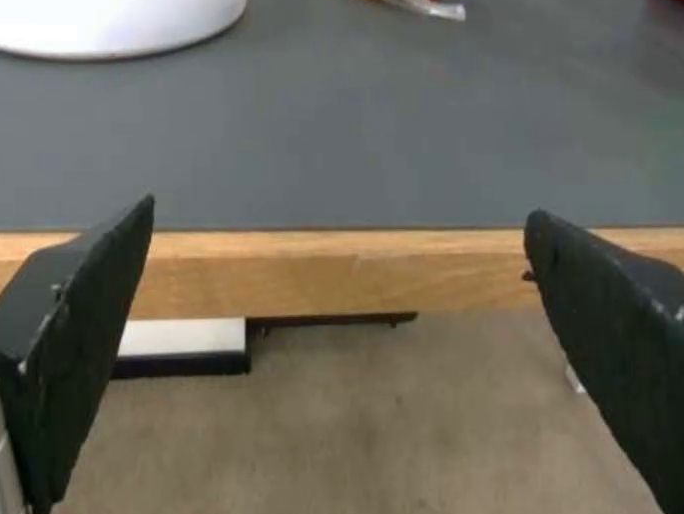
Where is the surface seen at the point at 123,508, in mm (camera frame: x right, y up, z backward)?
(-407, -351, -879)

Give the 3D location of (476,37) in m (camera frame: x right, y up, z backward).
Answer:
(0.090, 0.111, -0.329)

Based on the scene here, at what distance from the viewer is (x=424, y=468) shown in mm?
1014

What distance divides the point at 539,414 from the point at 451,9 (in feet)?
3.18

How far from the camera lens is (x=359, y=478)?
980mm

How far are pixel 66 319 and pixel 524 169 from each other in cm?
18.3

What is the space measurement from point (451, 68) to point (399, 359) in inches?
37.79

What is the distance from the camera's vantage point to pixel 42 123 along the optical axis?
19.0 centimetres

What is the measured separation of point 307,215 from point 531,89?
167 millimetres

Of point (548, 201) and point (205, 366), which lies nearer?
point (548, 201)

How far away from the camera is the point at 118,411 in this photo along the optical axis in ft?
3.29

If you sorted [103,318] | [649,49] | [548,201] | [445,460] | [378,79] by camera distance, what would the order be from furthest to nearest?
[445,460] > [649,49] > [378,79] > [548,201] > [103,318]

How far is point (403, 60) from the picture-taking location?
28.5cm

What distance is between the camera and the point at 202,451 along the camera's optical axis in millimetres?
970

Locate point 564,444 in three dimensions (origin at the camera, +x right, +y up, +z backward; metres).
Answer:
(0.483, -0.305, -1.108)

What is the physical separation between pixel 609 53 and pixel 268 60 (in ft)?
0.76

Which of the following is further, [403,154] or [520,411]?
[520,411]

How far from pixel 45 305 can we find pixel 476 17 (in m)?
0.35

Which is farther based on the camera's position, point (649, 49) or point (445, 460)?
point (445, 460)

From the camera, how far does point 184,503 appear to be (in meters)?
0.90

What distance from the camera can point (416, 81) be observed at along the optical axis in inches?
10.43

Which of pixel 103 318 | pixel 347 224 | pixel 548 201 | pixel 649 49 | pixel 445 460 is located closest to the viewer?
pixel 103 318

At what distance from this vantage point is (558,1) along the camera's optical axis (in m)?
0.42
